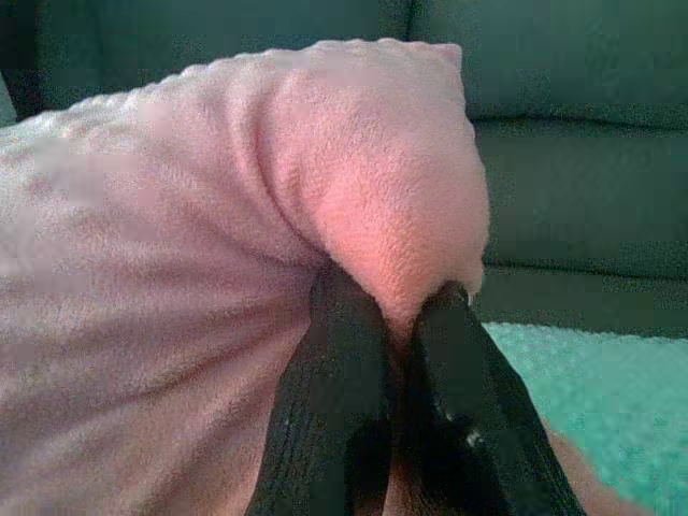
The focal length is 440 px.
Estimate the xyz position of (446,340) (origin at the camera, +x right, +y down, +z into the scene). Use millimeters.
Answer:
(16, 13, 66)

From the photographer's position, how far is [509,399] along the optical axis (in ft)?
0.201

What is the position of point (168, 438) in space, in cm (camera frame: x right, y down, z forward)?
(-3.5, 3.6, 8.4)

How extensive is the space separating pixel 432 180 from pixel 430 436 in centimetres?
4.4

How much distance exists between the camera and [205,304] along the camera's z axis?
0.094m

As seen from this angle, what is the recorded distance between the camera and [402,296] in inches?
2.82

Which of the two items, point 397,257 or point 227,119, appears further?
point 227,119

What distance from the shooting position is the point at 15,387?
8.0cm

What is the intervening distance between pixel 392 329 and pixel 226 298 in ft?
0.137

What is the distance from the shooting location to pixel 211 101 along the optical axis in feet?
0.347

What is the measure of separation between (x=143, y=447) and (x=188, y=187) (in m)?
0.055

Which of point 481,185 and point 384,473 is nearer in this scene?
point 384,473

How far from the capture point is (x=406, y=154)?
0.081 metres

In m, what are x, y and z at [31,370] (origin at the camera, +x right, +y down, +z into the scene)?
(-0.060, 0.023, 0.082)

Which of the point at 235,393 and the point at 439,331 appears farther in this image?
the point at 235,393

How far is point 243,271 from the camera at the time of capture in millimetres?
97

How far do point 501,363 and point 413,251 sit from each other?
0.023 meters

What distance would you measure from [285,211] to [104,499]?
65 mm

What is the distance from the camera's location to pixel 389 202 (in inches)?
3.01

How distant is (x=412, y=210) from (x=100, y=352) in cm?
6.7

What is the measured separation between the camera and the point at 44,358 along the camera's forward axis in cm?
8.2
